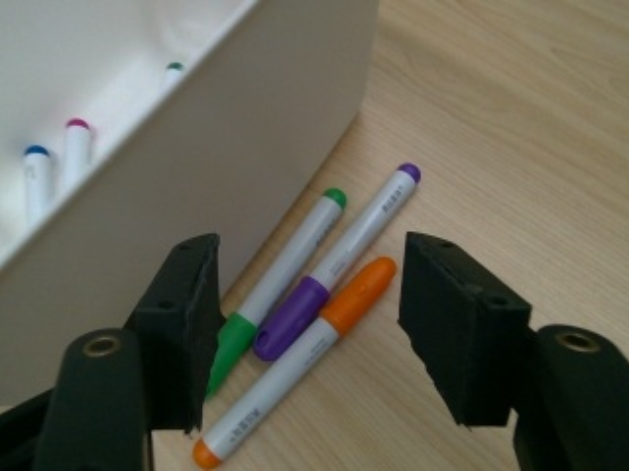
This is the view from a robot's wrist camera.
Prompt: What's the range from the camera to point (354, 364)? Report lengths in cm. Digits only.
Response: 21.5

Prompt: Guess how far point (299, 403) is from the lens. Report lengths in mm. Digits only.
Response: 208

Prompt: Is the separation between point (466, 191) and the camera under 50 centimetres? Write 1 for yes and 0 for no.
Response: 1

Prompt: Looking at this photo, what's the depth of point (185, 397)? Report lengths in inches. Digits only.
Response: 2.8

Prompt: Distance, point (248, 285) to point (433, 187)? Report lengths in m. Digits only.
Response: 0.119

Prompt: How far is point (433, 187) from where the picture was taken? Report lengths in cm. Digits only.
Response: 25.3

